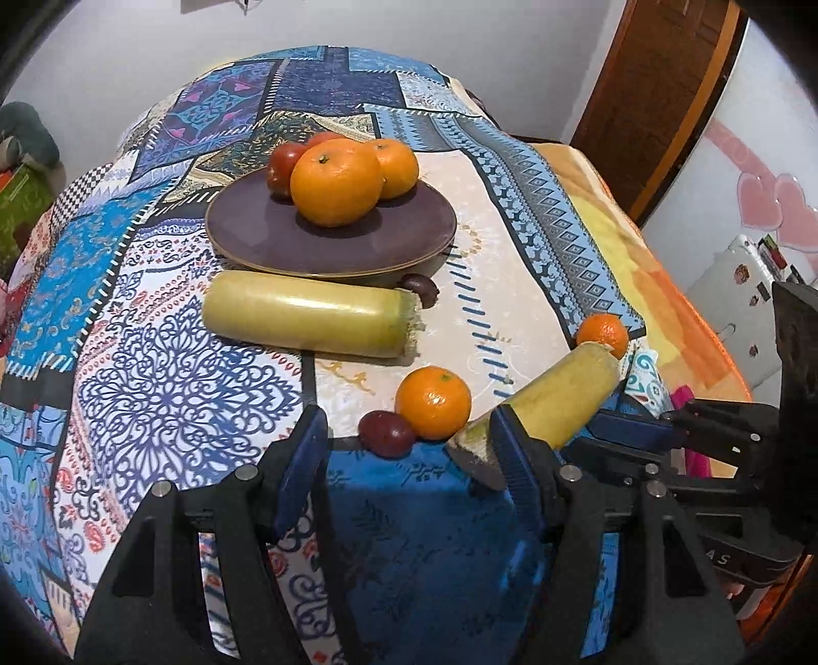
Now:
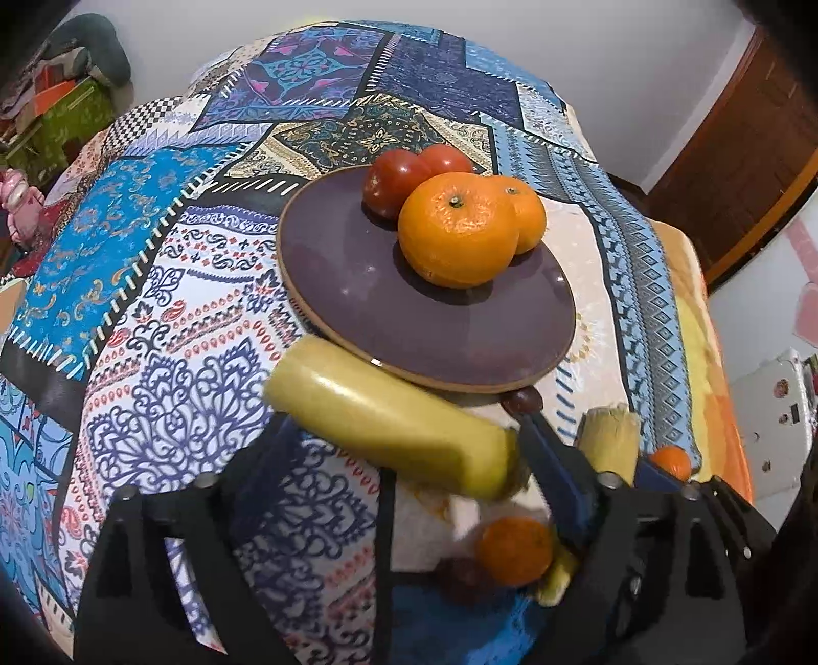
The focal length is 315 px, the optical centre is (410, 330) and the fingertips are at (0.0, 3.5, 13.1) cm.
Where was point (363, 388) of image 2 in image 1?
[268, 288]
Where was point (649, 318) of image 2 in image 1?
[542, 215]
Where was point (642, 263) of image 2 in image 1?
[526, 175]
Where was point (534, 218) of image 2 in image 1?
[403, 160]
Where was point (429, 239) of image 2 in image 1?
[309, 189]
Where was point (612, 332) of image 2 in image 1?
[504, 232]
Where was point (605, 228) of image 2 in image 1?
[484, 159]
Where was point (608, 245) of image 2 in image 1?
[488, 170]
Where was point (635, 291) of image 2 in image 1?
[523, 198]
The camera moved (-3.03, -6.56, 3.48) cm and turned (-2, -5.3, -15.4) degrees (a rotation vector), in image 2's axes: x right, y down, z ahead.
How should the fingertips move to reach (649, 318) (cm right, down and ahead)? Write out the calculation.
Same point in image 1: (542, 215)
Lens distortion: too large to triangulate
Estimated depth ≈ 21.0 cm
Right of the camera ≈ 20.2 cm
Down from the camera ≈ -1.0 cm
From the fingertips = (right, down, depth) - fingertips = (20.2, -1.0, 21.0) - (0.0, 3.5, 13.1) = (20.2, -4.5, 7.9) cm
Would the fingertips close on that exact spot? no
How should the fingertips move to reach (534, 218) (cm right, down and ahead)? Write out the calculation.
Same point in image 1: (403, 160)
Lens distortion: too large to triangulate
Estimated depth ≈ 19.3 cm
Right of the camera ≈ 8.4 cm
Down from the camera ≈ -7.6 cm
From the fingertips = (right, down, depth) - fingertips = (8.4, -7.6, 19.3) - (0.0, 3.5, 13.1) = (8.4, -11.1, 6.2) cm
Would the fingertips close on that exact spot? no
